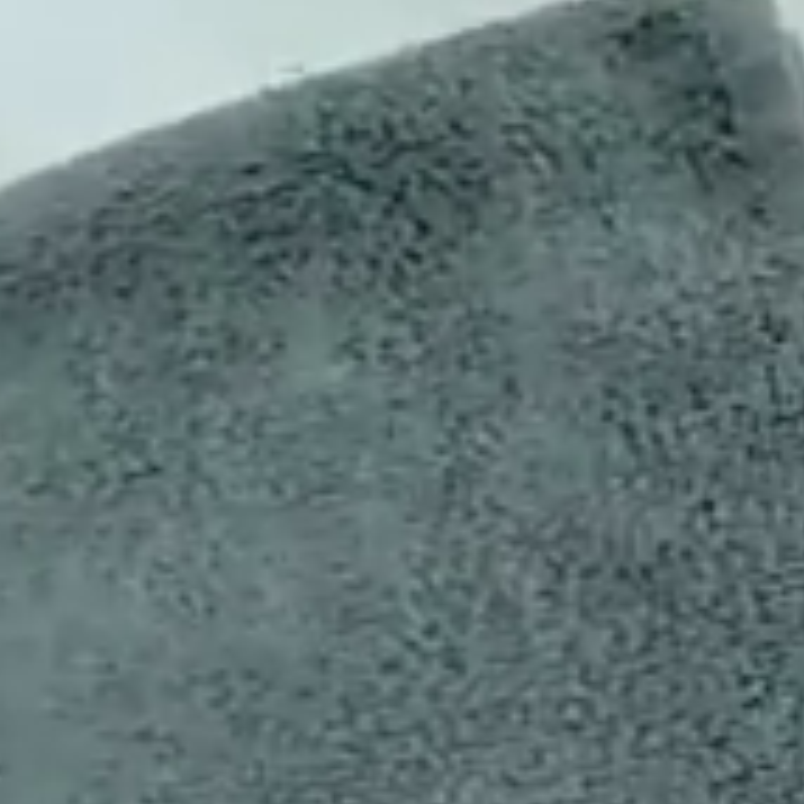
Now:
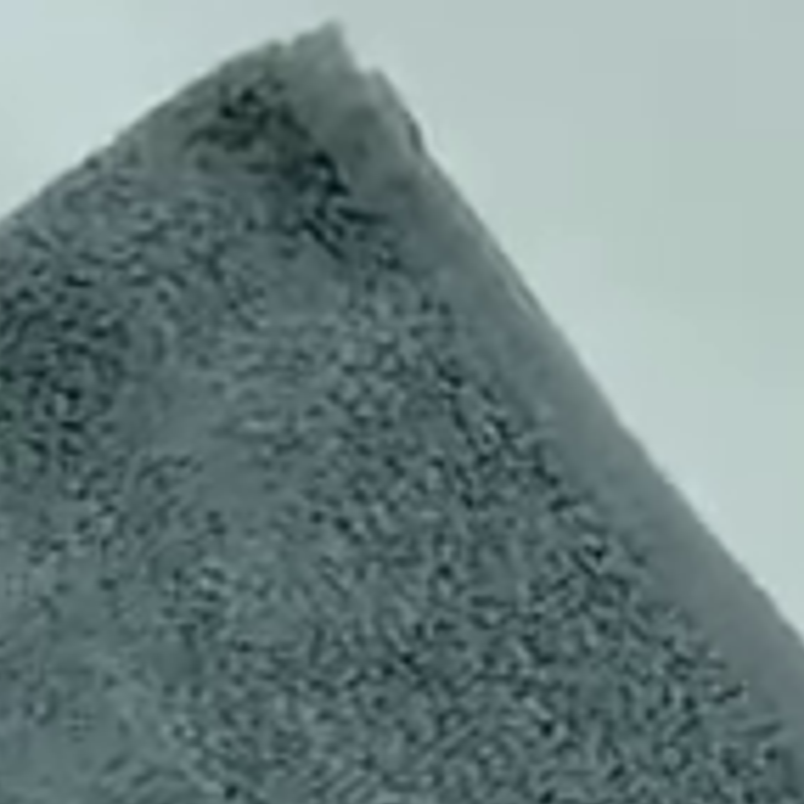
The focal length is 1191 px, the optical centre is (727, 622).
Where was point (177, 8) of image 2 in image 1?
out of view
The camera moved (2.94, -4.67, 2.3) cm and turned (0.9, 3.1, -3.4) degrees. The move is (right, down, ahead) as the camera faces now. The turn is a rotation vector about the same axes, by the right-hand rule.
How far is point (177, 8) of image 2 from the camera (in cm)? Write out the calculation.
In image 1: out of view, so can't triangulate
Depth by eye ≈ 17.0 cm
